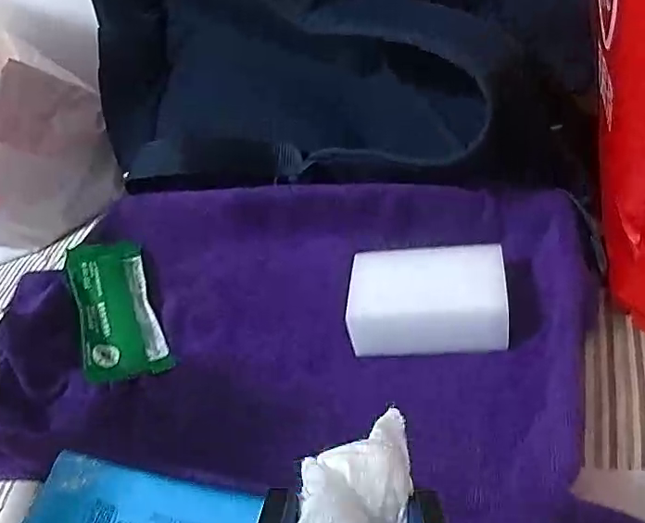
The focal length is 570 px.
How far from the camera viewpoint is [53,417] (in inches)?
12.59

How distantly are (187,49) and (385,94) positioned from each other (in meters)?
0.17

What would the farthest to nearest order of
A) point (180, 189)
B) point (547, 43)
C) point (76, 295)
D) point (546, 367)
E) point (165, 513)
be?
point (180, 189)
point (76, 295)
point (547, 43)
point (546, 367)
point (165, 513)

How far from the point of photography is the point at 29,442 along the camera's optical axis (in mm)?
273

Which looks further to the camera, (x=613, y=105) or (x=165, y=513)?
(x=613, y=105)

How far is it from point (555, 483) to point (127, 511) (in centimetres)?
16.3

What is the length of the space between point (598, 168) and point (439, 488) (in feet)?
0.72

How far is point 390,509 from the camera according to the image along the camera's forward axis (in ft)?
0.36

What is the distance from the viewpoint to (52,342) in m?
0.35

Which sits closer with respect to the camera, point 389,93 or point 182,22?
point 389,93

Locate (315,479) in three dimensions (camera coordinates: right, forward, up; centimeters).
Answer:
(-0.2, 11.5, -4.6)

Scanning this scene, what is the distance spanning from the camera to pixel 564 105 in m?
0.33

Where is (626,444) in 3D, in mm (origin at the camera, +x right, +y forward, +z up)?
(139, 224, -80)

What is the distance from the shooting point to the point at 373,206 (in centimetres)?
35.1

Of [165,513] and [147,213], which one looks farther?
[147,213]

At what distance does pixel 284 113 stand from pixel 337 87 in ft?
0.14

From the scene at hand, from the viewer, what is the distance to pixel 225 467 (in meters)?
0.26

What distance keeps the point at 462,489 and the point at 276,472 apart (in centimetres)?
8.8

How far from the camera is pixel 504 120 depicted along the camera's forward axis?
10.69 inches

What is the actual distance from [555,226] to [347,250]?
128mm

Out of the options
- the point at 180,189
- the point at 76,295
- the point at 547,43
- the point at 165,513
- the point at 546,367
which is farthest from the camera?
the point at 180,189

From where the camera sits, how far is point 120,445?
291 mm

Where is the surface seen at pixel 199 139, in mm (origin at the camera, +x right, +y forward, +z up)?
(-86, 390, 88)
